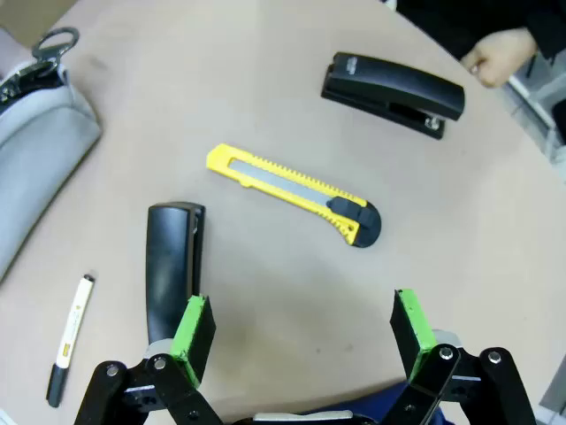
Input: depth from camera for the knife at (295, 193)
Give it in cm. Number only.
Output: 24.8
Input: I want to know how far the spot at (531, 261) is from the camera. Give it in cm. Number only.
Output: 27.1
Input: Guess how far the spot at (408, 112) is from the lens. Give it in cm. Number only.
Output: 25.9
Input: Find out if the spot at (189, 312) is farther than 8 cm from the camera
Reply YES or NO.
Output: YES
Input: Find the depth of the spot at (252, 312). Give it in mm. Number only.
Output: 238
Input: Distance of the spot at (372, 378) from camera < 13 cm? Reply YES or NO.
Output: NO
